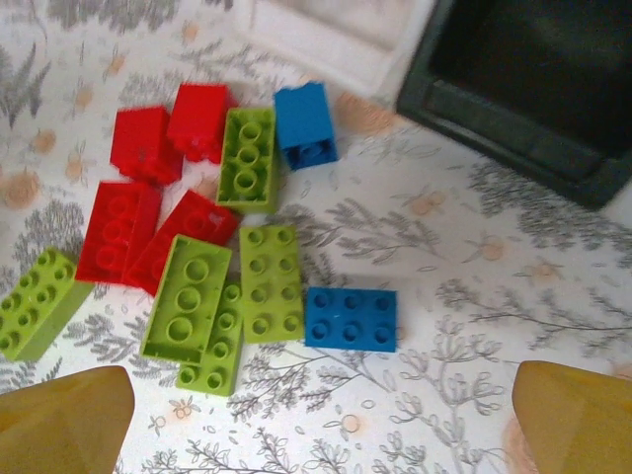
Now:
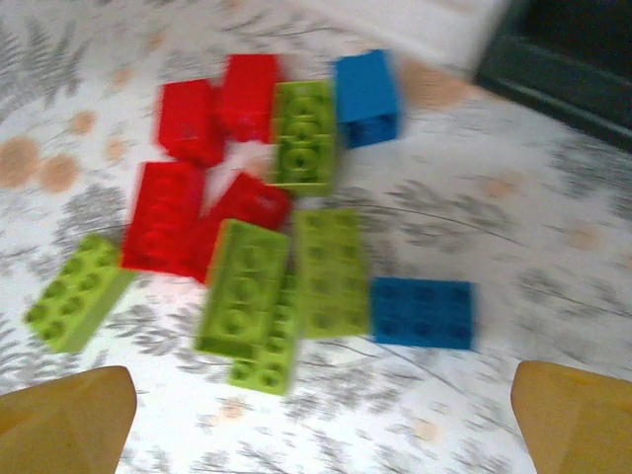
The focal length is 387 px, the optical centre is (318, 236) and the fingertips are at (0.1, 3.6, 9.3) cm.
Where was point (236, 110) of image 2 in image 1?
[187, 134]
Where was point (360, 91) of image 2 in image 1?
[299, 120]
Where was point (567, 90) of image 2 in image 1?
[477, 124]
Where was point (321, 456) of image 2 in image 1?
[264, 452]
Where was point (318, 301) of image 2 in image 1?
[258, 309]
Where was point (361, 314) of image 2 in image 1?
[298, 320]
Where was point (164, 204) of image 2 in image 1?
[119, 220]
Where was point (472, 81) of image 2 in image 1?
[398, 112]
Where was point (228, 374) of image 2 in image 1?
[176, 378]
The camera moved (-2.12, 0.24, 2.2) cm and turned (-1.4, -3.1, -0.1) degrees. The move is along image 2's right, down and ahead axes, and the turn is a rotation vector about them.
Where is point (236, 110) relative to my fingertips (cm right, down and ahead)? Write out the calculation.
Same point in image 1: (187, 134)
Lens distortion: small
Without the rotation = (187, 134) rotated by (1.4, 3.1, 0.1) degrees = (209, 125)
Disparity in x = 209 - 236 = -27 px
Pixels from centre = 209 - 318 = -109 px
Depth = (focal length * move right - pixels from centre * move ahead) / disparity = (387 * (-2.12) - (-109) * 2.2) / (-27) = (-820.44 - (-239.8)) / (-27) = -580.64 / (-27) = 21.5 cm
Right of the camera = (x - centre x) * depth / focal length = (236 - 318) * 21.5 / 387 = -4.6 cm
Down from the camera = (y - centre y) * depth / focal length = (110 - 236) * 21.5 / 387 = -7.0 cm
From the fingertips = (right, down, depth) - fingertips = (-4.6, -7.0, 21.5) - (0.1, 3.6, 9.3) = (-4.7, -10.6, 12.2) cm
If I closed now, would that point be between the fingertips? no
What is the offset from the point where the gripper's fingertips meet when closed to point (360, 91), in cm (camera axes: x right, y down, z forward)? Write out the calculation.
Same point in image 1: (299, 120)
Lens distortion: small
Without the rotation = (299, 120) rotated by (1.4, 3.1, 0.1) degrees = (320, 110)
Disparity in x = 320 - 360 = -40 px
Pixels from centre = 320 - 318 = 2 px
Depth = (focal length * move right - pixels from centre * move ahead) / disparity = (387 * (-2.12) - 2 * 2.2) / (-40) = (-820.44 - 4.4) / (-40) = -824.84 / (-40) = 20.6 cm
Right of the camera = (x - centre x) * depth / focal length = (360 - 318) * 20.6 / 387 = 2.2 cm
Down from the camera = (y - centre y) * depth / focal length = (91 - 236) * 20.6 / 387 = -7.7 cm
From the fingertips = (right, down, depth) - fingertips = (2.2, -7.7, 20.6) - (0.1, 3.6, 9.3) = (2.1, -11.3, 11.3) cm
If I closed now, would that point be between the fingertips? no
